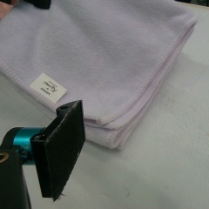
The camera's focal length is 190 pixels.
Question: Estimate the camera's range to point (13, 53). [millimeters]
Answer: 213 mm.

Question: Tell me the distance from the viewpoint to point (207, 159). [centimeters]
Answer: 16.0 cm.

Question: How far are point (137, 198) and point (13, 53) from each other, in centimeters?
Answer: 18.8 cm.

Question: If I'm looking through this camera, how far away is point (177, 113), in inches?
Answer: 7.9 in.

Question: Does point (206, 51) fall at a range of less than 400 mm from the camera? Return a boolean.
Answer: True

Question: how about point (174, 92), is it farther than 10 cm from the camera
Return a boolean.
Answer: True

